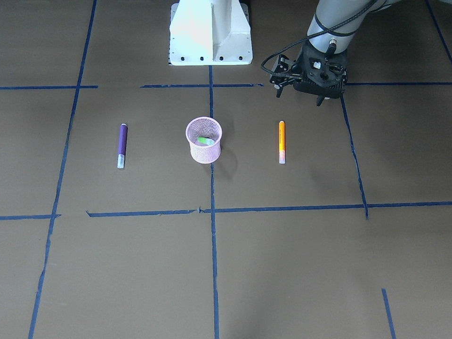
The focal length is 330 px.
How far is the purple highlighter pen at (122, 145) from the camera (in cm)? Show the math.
Edges: (120, 168), (124, 122)
Actual size ~ 13.5 cm
Size in the image = sqrt((124 - 120)**2 + (168 - 122)**2) = 46 px
Depth = focal length * actual size / size in the image = 330 * 13.5 / 46 = 96.8 cm
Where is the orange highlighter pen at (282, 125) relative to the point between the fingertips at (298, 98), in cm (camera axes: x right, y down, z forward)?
-0.5, 2.7, 21.9
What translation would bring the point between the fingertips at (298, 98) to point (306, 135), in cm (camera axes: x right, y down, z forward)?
6.5, 5.7, 21.5
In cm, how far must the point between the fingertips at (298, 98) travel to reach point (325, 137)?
25.7
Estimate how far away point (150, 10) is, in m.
1.117
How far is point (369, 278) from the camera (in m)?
0.781
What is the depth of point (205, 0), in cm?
89.7
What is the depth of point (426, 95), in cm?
101.7
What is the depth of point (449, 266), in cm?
80.6
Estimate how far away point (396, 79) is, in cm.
103.9
